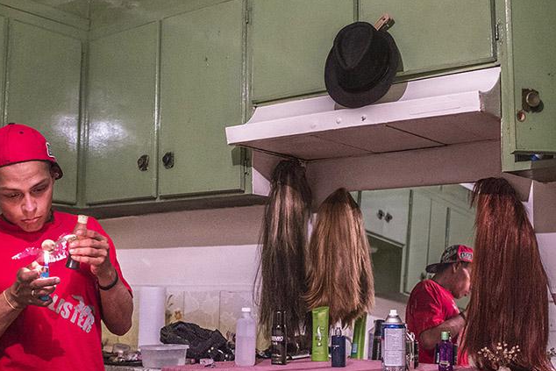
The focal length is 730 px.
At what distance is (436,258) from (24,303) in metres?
1.58

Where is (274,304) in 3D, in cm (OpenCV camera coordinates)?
(-2, 51, 309)

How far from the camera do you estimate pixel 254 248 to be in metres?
3.47

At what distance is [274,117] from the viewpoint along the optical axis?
298 centimetres

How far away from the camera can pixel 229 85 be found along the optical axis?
3216 mm

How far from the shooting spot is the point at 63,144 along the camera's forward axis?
147 inches

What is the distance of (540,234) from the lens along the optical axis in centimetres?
269

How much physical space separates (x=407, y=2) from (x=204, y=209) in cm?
151

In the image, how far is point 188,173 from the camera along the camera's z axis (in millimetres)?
3315

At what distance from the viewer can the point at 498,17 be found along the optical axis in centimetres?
250

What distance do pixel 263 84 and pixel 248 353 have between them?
3.64ft

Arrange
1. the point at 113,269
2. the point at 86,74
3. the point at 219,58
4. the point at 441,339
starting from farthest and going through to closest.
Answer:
the point at 86,74, the point at 219,58, the point at 441,339, the point at 113,269

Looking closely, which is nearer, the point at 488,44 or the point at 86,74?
the point at 488,44

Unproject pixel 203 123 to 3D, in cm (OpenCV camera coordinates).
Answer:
(-33, -28, 329)

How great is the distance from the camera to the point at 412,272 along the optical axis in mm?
2945

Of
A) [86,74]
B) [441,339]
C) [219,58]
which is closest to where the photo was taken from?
[441,339]

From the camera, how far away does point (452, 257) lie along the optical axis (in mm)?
2824

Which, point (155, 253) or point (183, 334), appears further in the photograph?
point (155, 253)

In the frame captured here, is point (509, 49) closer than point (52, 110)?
Yes

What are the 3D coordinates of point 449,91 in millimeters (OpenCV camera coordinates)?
(592, -324, 2546)

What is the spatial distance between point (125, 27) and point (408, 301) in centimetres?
197

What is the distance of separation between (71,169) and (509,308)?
228cm

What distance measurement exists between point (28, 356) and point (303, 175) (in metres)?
1.47
